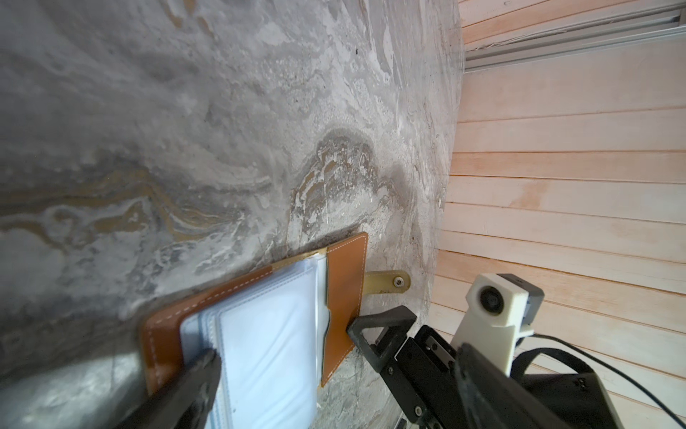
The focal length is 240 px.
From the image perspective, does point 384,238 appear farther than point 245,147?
Yes

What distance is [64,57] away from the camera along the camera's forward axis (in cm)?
6.1

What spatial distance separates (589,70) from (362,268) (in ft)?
2.173

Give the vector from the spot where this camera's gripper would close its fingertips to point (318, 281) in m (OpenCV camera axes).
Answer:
(-0.010, -0.015, 0.059)

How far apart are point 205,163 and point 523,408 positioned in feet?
0.407

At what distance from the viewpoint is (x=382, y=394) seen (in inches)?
13.13

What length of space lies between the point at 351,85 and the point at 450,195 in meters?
0.546

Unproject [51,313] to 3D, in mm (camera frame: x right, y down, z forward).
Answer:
(-77, 23, 65)

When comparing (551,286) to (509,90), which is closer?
(551,286)

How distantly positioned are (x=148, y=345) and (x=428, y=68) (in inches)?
14.96

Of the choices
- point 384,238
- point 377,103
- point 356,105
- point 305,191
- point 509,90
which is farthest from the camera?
point 509,90

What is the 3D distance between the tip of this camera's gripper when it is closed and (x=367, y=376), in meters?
0.216

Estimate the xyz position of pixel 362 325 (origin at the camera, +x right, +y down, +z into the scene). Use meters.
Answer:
(0.023, 0.085, 0.210)

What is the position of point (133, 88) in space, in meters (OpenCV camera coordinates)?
(-0.062, -0.038, 0.073)

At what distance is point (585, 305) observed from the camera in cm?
50.2

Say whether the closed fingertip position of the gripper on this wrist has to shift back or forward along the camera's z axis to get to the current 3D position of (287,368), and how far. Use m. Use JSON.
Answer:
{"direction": "forward", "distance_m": 0.037}

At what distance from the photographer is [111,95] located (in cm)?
7.0

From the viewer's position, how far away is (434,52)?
0.334 metres

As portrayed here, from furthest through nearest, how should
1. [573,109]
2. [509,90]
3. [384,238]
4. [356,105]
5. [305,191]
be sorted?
[509,90] > [573,109] > [384,238] > [356,105] > [305,191]

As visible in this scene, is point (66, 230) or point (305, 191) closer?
point (66, 230)

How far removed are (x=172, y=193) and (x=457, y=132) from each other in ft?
2.248

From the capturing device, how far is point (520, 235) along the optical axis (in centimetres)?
55.9

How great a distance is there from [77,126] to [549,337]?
0.714m

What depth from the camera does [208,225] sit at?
0.324 ft

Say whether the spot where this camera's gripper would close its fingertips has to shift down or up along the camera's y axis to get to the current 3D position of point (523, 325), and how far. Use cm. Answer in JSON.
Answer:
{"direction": "down", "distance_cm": 2.7}

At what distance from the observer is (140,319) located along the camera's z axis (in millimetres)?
83

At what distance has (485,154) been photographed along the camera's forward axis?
0.593m
